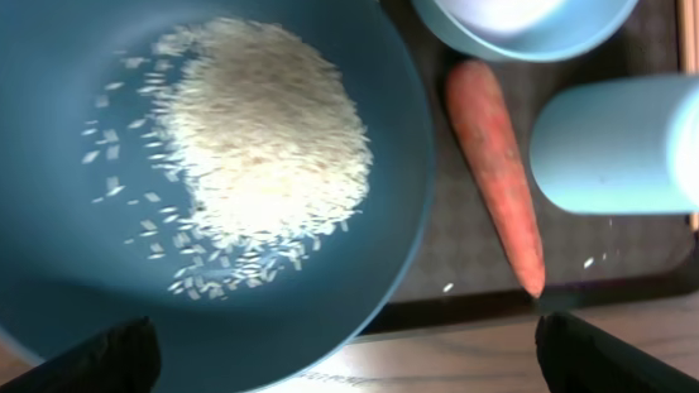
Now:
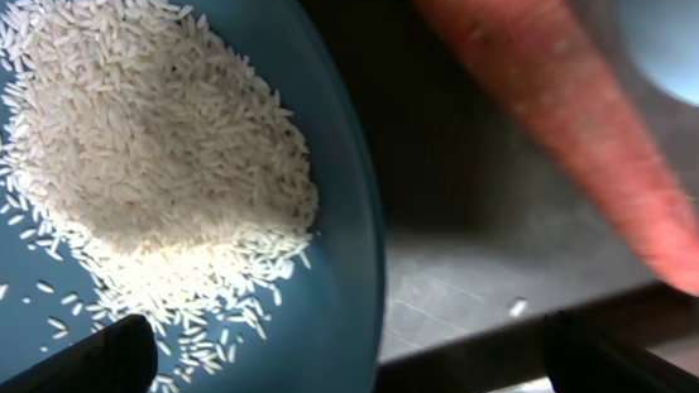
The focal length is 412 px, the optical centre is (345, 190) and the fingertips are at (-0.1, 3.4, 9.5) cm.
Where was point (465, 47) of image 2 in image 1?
[468, 139]
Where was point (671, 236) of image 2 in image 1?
[531, 258]
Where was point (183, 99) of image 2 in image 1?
[314, 111]
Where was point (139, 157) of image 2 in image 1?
[274, 134]
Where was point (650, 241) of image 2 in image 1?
[522, 259]
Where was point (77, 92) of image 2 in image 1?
[254, 85]
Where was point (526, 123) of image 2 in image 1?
[485, 183]
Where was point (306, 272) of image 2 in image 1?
[342, 233]
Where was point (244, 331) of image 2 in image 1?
[285, 263]
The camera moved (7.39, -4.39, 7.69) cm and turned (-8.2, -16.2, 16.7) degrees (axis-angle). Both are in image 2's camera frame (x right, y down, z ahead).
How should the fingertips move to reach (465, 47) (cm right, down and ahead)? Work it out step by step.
In image 1: (468, 139)
Lens distortion: small
Corrected for the turn = (468, 139) rotated by (8.2, 16.2, -16.7) degrees = (583, 8)
Parallax in x = 583 − 465 = 118 px
Pixels from centre = 583 − 345 = 238 px
Depth = (focal length × move right − pixels from centre × move ahead) / parallax = (412 × 7.39 − 238 × 7.69) / 118 = (3044.68 − 1830.22) / 118 = 1214.46 / 118 = 10.3 cm
Right of the camera = (x − centre x) × depth / focal length = (465 − 345) × 10.3 / 412 = 3.0 cm
Down from the camera = (y − centre y) × depth / focal length = (47 − 190) × 10.3 / 412 = -3.6 cm
Offset = (right, down, depth) − fingertips = (3.0, -3.6, 10.3) − (-0.1, 3.4, 9.5) = (3.1, -7.0, 0.8) cm
Is that point where the fingertips would close? no
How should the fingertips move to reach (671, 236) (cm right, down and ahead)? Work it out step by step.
In image 1: (531, 258)
Lens distortion: small
Corrected for the turn = (531, 258) rotated by (8.2, 16.2, -16.7) degrees = (700, 120)
Parallax in y = 120 − 236 = -116 px
Pixels from centre = 120 − 190 = -70 px
Depth = (focal length × move down − pixels from centre × move ahead) / parallax = (412 × (-4.39) − (-70) × 7.69) / (-116) = (-1808.68 − (-538.3)) / (-116) = -1270.38 / (-116) = 11.0 cm
Right of the camera ≈ 8.9 cm
Down from the camera ≈ 1.2 cm
Offset = (right, down, depth) − fingertips = (8.9, 1.2, 11.0) − (-0.1, 3.4, 9.5) = (9.0, -2.2, 1.5) cm
Is that point where the fingertips would close? no
